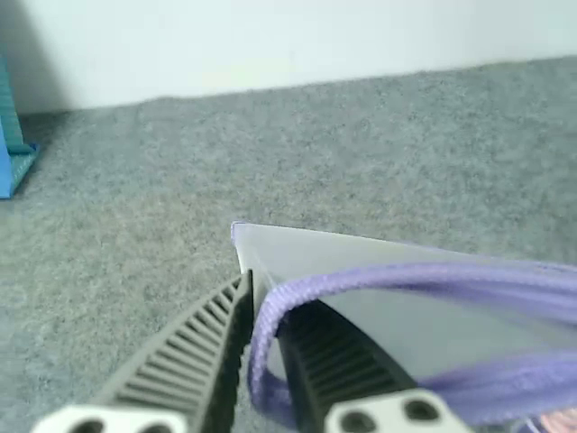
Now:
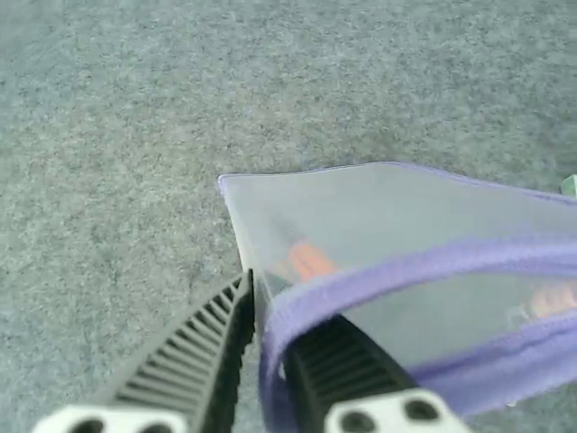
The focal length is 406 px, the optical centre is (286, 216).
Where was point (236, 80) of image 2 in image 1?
[283, 181]
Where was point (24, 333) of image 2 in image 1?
[65, 377]
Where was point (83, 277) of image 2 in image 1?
[129, 329]
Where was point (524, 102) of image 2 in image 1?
[536, 205]
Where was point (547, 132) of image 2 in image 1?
[562, 228]
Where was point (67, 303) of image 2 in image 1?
[110, 352]
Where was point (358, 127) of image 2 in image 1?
[387, 219]
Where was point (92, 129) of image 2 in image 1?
[160, 211]
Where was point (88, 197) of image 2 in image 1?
[147, 262]
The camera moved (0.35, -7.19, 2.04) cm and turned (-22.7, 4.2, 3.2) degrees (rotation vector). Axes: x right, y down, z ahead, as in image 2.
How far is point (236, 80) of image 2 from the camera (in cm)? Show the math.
Same point in image 1: (283, 181)
Lens distortion: small
Corrected for the turn = (283, 181) rotated by (22.7, -4.2, -3.2) degrees = (243, 4)
Disparity in y = 4 - 80 = -76 px
Pixels from centre = 4 - 216 = -212 px
Depth = (focal length × move down - pixels from centre × move ahead) / disparity = (406 × (-7.19) - (-212) × 2.04) / (-76) = (-2919.14 - (-432.48)) / (-76) = -2486.66 / (-76) = 32.7 cm
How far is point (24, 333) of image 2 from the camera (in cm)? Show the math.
Same point in image 1: (65, 377)
Lens distortion: small
Corrected for the turn = (65, 377) rotated by (22.7, -4.2, -3.2) degrees = (49, 224)
Disparity in y = 224 - 333 = -109 px
Pixels from centre = 224 - 216 = 8 px
Depth = (focal length × move down - pixels from centre × move ahead) / disparity = (406 × (-7.19) - 8 × 2.04) / (-109) = (-2919.14 - 16.32) / (-109) = -2935.46 / (-109) = 26.9 cm
